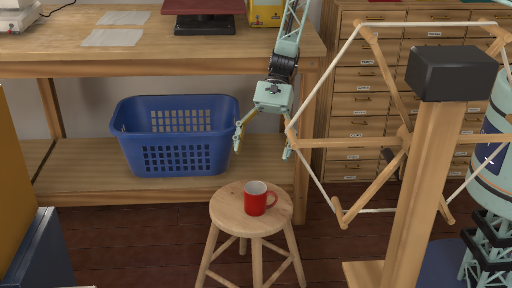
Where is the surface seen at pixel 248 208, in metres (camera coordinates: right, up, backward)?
(-0.025, -0.214, -1.518)

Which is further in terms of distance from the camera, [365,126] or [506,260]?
[365,126]

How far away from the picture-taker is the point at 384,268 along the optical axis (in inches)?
41.46

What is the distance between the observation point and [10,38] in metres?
1.730

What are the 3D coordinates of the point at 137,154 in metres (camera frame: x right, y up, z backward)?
(-0.526, -0.047, -2.034)

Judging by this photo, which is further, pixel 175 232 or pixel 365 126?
pixel 365 126

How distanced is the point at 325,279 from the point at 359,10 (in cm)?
115.0

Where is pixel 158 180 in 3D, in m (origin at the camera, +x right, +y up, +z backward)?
(-0.451, -0.169, -2.119)

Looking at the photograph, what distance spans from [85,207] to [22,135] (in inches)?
26.28

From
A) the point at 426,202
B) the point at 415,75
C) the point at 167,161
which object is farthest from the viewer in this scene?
the point at 167,161

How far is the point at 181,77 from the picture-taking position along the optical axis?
8.063 feet

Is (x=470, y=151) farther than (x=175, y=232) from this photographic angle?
Yes

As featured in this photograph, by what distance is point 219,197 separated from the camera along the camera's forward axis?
1.619 meters

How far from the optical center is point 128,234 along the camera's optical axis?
82.59 inches

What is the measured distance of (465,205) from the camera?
2311 mm

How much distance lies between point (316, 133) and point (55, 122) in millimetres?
1378

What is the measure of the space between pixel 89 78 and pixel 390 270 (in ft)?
6.360

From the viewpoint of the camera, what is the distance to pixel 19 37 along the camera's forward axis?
1.741m

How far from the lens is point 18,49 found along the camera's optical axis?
1.632 meters

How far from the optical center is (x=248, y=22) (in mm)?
1946

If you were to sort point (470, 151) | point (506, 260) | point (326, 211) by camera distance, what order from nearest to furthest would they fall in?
point (506, 260) → point (326, 211) → point (470, 151)

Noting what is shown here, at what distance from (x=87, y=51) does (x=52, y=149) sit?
0.943 meters

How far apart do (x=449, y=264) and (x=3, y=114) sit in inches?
57.98
